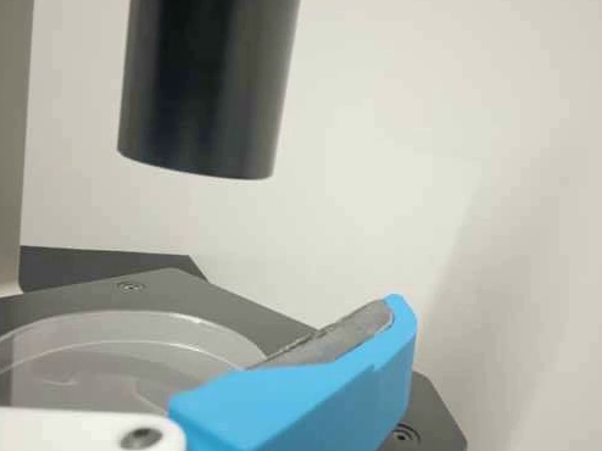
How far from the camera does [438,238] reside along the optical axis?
0.474 meters

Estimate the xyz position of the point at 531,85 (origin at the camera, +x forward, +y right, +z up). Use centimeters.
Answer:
(42.0, 18.4, 11.1)

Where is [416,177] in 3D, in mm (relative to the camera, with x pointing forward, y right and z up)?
(485, 106, 44)

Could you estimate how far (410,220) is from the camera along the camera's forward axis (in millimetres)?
490

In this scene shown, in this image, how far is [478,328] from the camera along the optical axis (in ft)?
1.491

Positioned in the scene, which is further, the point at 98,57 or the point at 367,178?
the point at 98,57

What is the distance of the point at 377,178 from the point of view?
1.689 feet

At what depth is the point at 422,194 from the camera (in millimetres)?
482

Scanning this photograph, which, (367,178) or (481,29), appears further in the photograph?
(367,178)

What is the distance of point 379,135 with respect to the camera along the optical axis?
1.678ft

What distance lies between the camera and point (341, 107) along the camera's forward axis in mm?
544

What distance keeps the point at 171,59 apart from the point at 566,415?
16.28 inches

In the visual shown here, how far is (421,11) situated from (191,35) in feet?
1.315

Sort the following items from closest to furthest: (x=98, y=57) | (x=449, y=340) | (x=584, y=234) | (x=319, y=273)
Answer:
1. (x=584, y=234)
2. (x=449, y=340)
3. (x=319, y=273)
4. (x=98, y=57)

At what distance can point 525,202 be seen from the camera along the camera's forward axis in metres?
0.426

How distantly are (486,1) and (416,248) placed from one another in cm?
21.6

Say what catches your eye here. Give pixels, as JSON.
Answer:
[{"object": "dish", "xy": [90, 354]}, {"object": "condenser", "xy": [207, 62]}, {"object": "stage", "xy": [165, 287]}]

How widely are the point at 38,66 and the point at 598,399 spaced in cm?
80.6
